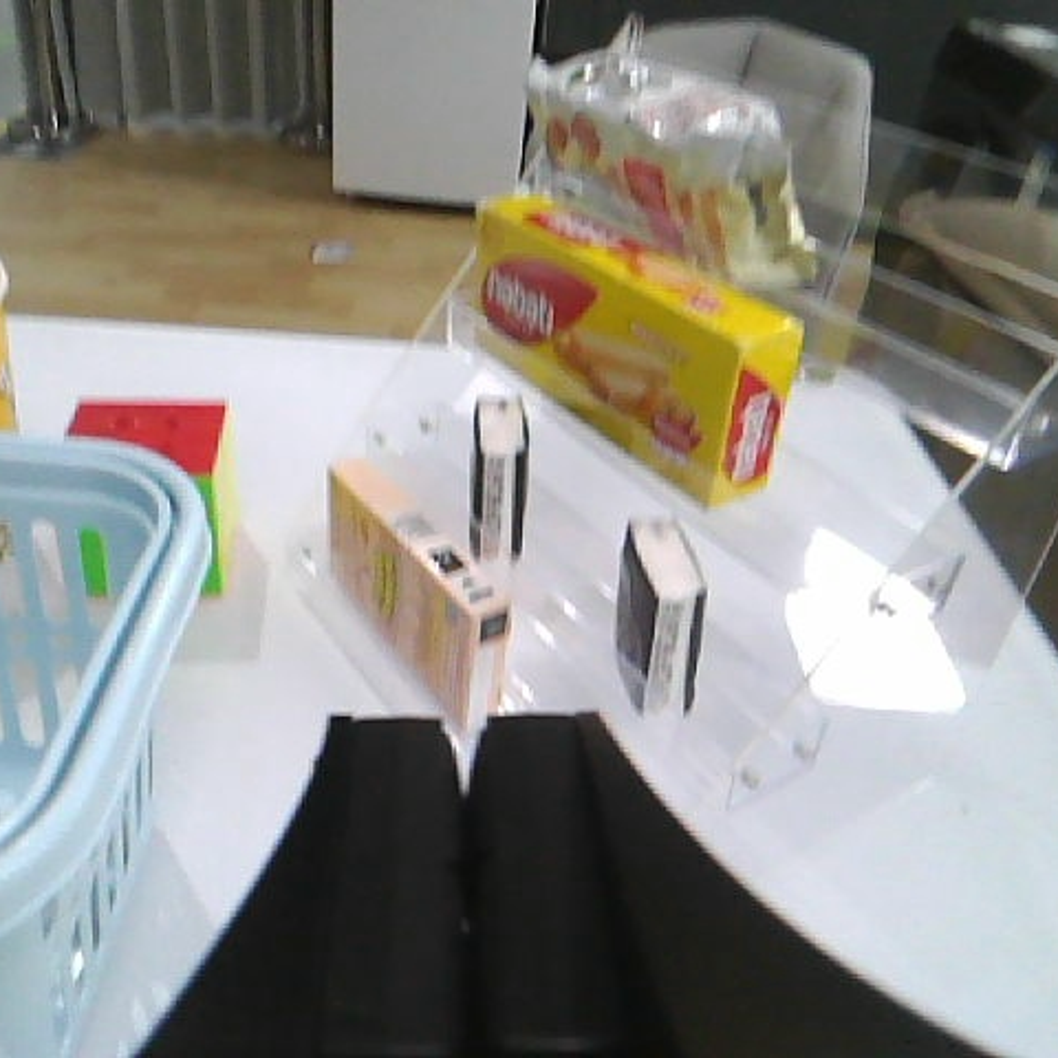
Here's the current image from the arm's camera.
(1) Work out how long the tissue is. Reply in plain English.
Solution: It measures roughly 0.086 m.
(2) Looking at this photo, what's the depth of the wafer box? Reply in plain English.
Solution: I'd estimate 0.497 m.
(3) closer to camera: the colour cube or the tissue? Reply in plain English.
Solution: The tissue is closest.
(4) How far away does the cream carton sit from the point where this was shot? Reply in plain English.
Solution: Its depth is about 0.566 m.
